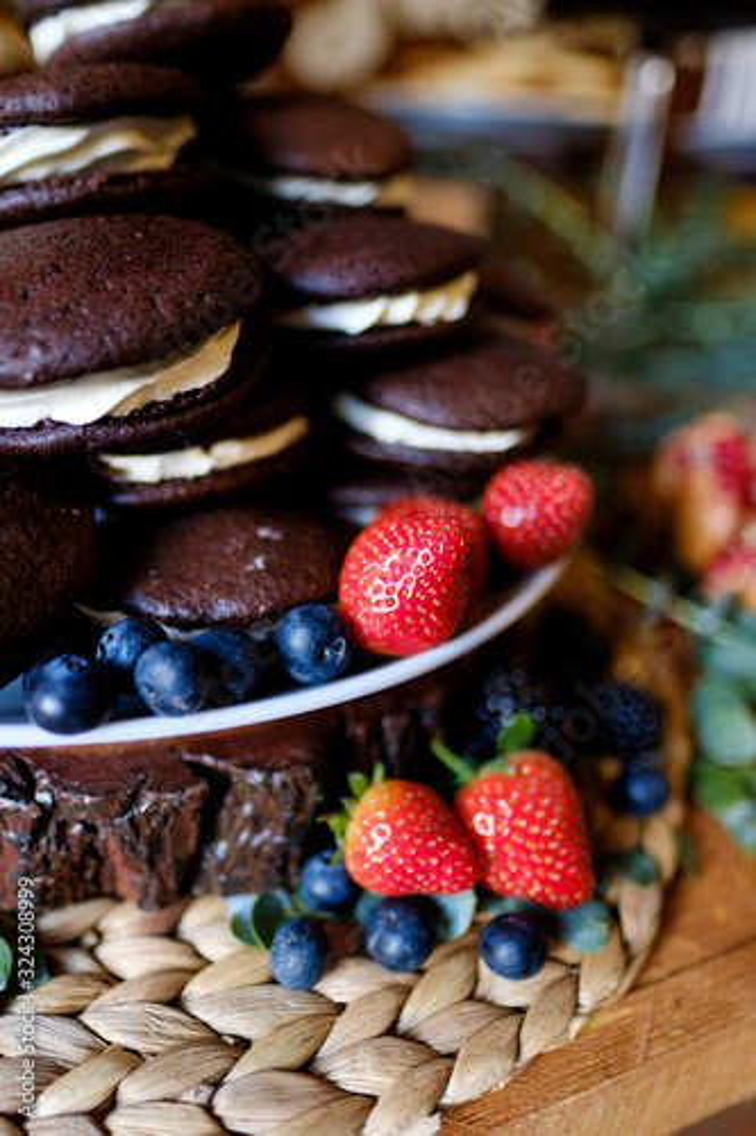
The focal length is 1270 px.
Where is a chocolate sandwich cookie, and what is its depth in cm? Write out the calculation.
Position in the image: (219, 564)
Endpoints: (96, 575), (346, 550)
Apparent size = √((346 − 96)² + (575 − 550)²) = 251 px
Actual size ≈ 6.0 cm
Depth = focal length × actual size / apparent size = 1270 × 6.0 / 251 = 30.4 cm
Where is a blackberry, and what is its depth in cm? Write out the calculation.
Position in the image: (505, 710)
Endpoints: (475, 707), (561, 719)
Apparent size = √((561 − 475)² + (719 − 707)²) = 87 px
Actual size ≈ 2.2 cm
Depth = focal length × actual size / apparent size = 1270 × 2.2 / 87 = 32.1 cm
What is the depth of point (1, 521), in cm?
28.0
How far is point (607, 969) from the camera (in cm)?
29.6
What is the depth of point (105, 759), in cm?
28.8
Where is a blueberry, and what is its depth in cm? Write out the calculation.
Position in the image: (69, 694)
Endpoints: (26, 691), (114, 696)
Apparent size = √((114 − 26)² + (696 − 691)²) = 88 px
Actual size ≈ 1.8 cm
Depth = focal length × actual size / apparent size = 1270 × 1.8 / 88 = 26.0 cm
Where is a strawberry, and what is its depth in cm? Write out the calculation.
Position in the image: (525, 828)
Endpoints: (441, 744), (575, 905)
Apparent size = √((575 − 441)² + (905 − 744)²) = 209 px
Actual size ≈ 4.8 cm
Depth = focal length × actual size / apparent size = 1270 × 4.8 / 209 = 29.2 cm
